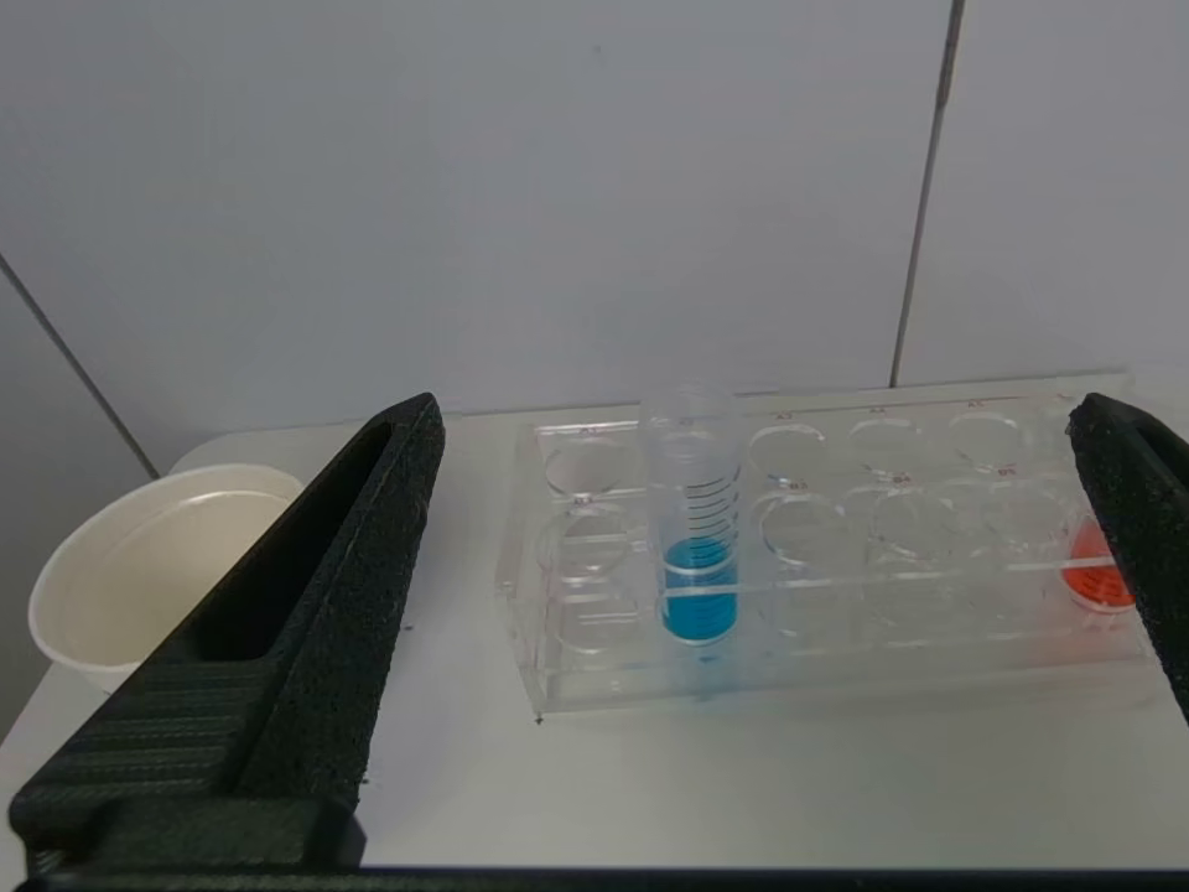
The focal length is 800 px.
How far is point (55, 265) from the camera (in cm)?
34.7
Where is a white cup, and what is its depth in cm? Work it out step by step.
Location: (140, 561)
Edge pixels: (49, 657), (235, 465)
Apparent size = √((235 - 49)² + (657 - 465)²) = 267 px
Actual size ≈ 8.3 cm
Distance from the camera = focal length × actual size / apparent size = 800 × 8.3 / 267 = 24.9 cm
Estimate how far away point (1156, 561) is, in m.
0.097
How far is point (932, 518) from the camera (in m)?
0.311
